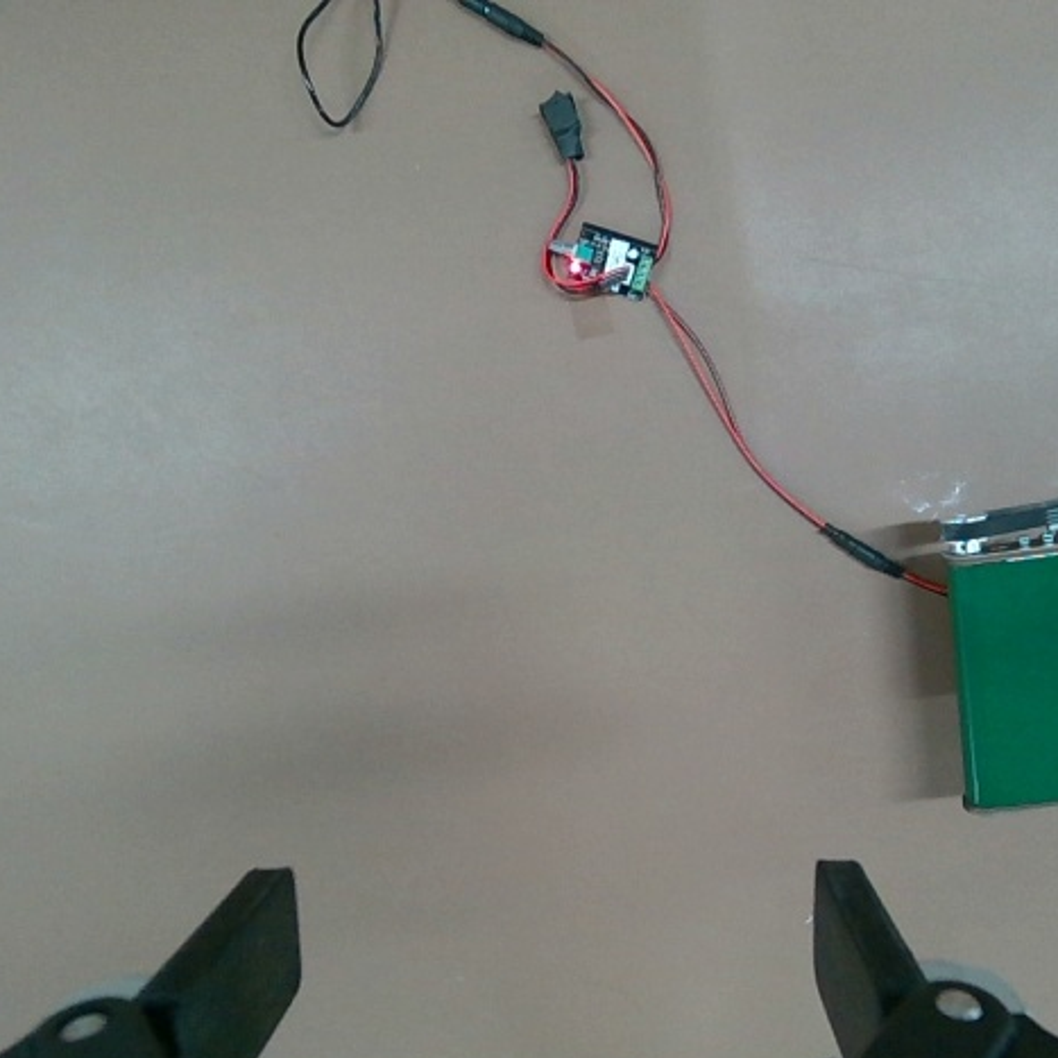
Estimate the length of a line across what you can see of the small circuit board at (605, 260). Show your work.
Real size ≈ 4.9 cm
Endpoints: (573, 250), (649, 274)
Size in the image = sqrt((649 - 573)^2 + (274 - 250)^2) = 80 px
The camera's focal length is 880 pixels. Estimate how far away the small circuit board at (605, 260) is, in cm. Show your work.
Depth = focal length * real size / size in the image = 880 * 4.9 / 80 = 53.9 cm
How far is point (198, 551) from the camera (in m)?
0.585
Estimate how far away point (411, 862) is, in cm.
61.3
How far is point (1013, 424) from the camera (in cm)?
55.4
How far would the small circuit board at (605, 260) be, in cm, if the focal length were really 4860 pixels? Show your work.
Depth = focal length * real size / size in the image = 4860 * 4.9 / 80 = 297.7 cm
